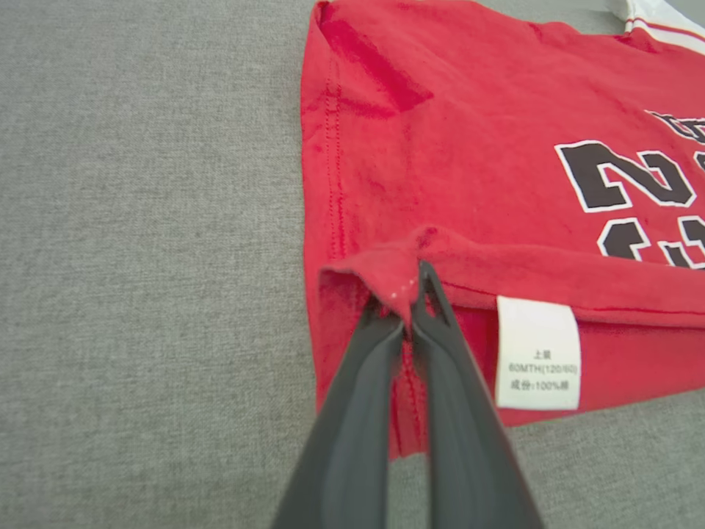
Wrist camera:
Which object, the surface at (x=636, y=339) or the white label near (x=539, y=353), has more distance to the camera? surface at (x=636, y=339)
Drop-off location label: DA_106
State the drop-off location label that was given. The drop-off location label is DA_106.
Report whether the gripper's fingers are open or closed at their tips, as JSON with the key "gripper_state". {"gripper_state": "closed"}
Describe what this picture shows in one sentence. A dark two-fingered gripper pinches the edge of a red shirt with black-and-white numbers, which lies on a grey fabric surface.
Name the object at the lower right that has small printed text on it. It is a white clothing label.
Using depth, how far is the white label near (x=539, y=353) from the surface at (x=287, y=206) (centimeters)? 11.4
